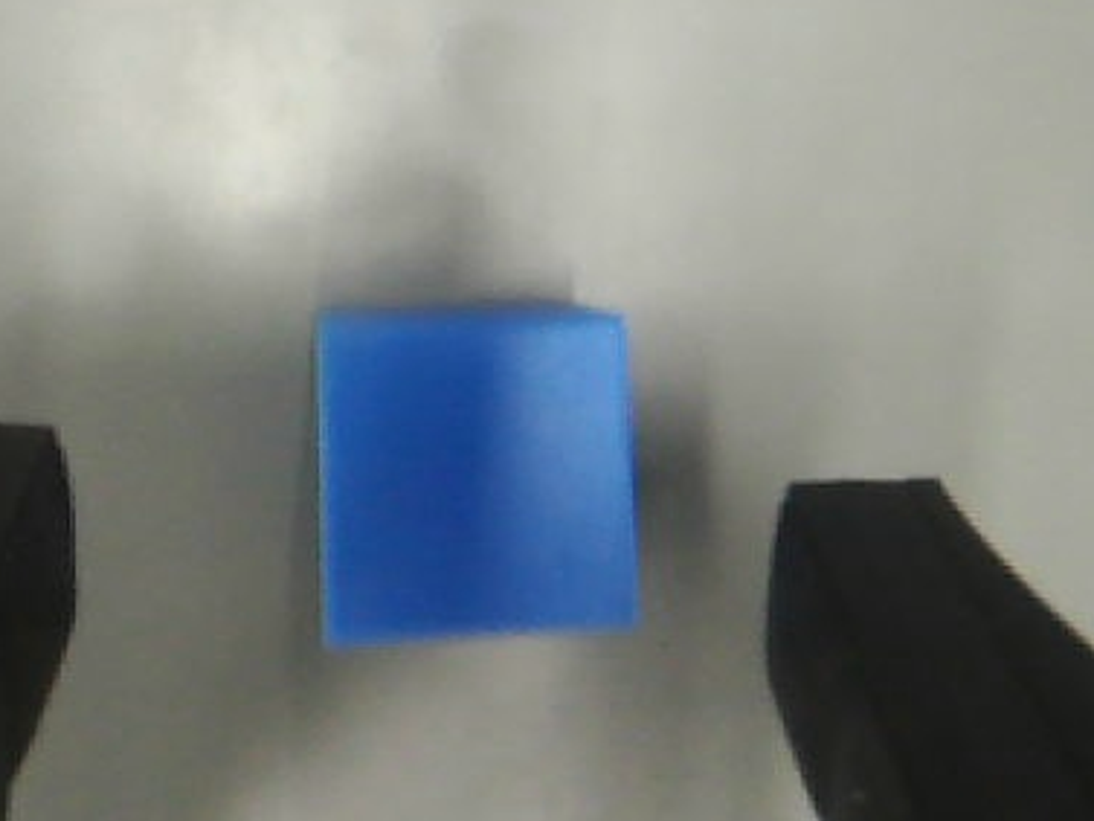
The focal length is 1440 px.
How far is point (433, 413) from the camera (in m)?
0.155
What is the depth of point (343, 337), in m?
0.155
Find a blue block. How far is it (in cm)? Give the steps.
Pixel: (477, 425)
Edge pixels: (471, 309), (482, 634)
Size in pixels = sqrt((482 - 471)^2 + (634 - 309)^2) = 325 px
Real size: about 3.5 cm
Distance = focal length * real size / size in pixels = 1440 * 3.5 / 325 = 15.5 cm
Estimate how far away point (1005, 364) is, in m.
0.200
